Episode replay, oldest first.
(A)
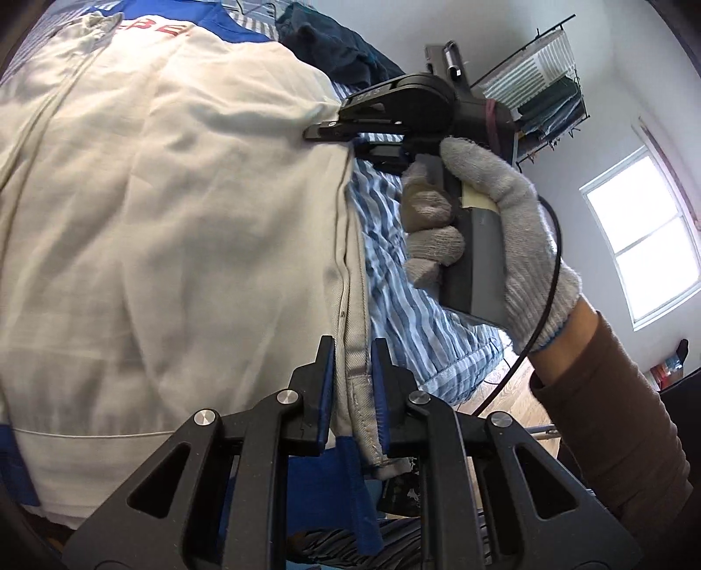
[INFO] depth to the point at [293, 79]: 0.238 metres
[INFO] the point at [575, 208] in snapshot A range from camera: 2.127 metres
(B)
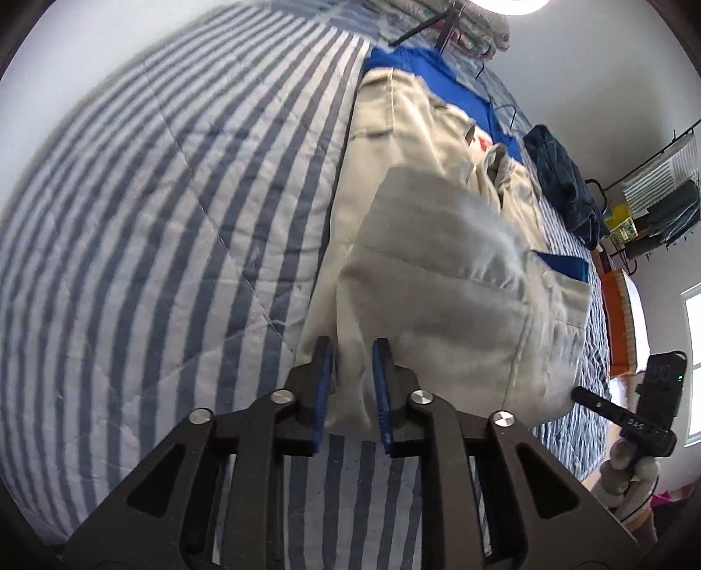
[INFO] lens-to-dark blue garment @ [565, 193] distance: 0.402 metres
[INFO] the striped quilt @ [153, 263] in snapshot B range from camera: 0.116 metres
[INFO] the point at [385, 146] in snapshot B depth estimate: 0.194 metres
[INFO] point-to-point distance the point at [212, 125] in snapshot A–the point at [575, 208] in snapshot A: 3.306 metres
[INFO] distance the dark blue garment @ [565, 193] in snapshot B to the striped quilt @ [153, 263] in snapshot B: 0.639 metres
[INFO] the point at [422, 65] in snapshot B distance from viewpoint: 0.339 metres
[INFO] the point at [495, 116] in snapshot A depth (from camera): 0.126 metres
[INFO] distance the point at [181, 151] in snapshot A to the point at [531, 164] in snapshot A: 3.378 metres
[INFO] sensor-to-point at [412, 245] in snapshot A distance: 0.164 metres
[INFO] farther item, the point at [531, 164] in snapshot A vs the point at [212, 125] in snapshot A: the point at [531, 164] in snapshot A
